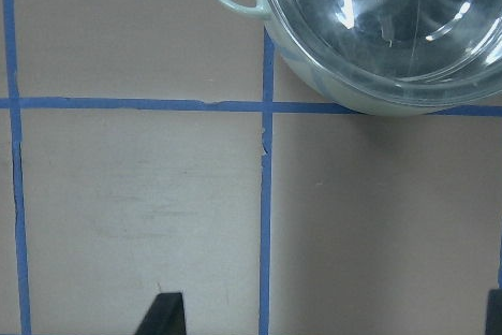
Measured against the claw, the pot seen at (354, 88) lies right.
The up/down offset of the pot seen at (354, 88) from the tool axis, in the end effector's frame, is 63 millimeters up.
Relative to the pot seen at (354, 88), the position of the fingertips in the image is lower.
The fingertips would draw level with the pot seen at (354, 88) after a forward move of 204 millimeters.
